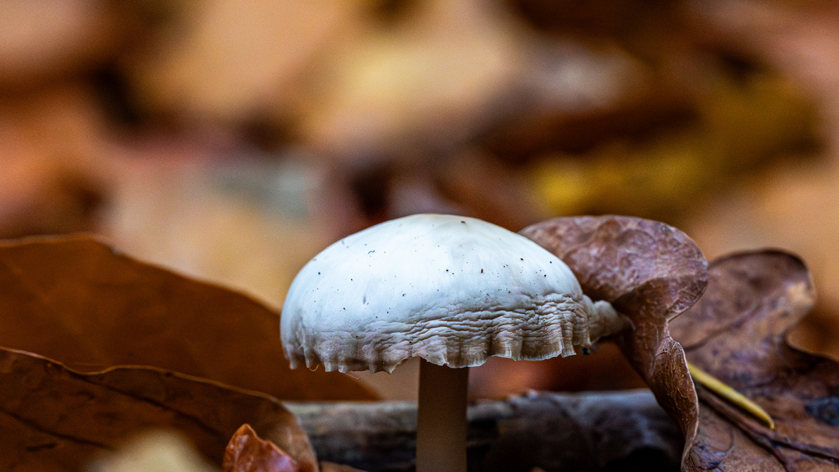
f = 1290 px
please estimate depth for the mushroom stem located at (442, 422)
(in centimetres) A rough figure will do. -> 15
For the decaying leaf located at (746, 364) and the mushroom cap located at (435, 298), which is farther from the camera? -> decaying leaf
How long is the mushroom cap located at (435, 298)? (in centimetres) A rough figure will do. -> 3
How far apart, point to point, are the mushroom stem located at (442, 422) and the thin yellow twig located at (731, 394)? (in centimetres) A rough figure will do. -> 4
